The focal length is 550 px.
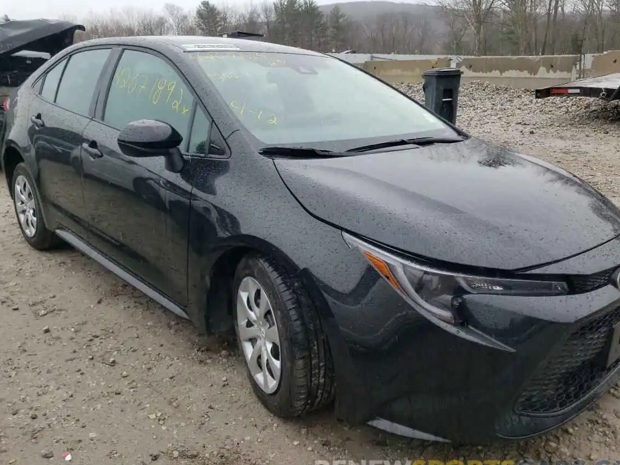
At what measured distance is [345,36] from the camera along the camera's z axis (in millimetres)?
61082

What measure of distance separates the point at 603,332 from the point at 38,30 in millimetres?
7613

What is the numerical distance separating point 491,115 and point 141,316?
31.7 ft

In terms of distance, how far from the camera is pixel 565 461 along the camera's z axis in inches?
84.2

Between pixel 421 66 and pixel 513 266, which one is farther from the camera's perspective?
pixel 421 66

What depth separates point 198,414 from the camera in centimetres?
251

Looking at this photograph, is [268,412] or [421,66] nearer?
[268,412]

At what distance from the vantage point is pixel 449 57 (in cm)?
1721

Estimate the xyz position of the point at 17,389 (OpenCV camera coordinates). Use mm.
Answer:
(-1427, 764, 2729)

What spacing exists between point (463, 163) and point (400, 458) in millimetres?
1337

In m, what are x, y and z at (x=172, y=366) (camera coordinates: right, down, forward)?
(-0.72, 0.70, 2.90)

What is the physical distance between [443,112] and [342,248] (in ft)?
14.8

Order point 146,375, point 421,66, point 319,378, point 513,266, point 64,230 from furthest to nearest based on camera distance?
point 421,66
point 64,230
point 146,375
point 319,378
point 513,266

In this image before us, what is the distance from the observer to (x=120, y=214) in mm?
3110

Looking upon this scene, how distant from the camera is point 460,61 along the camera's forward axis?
1573cm

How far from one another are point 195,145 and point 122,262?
1021 millimetres

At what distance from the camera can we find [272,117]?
2.71 m

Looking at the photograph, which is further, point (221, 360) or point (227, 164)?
point (221, 360)

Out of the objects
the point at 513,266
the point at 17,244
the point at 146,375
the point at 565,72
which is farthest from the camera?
the point at 565,72

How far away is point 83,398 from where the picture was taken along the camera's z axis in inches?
104

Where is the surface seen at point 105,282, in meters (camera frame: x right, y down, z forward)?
(-1.44, 0.35, 3.93)

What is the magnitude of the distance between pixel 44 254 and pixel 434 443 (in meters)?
3.52

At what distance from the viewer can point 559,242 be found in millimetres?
1952
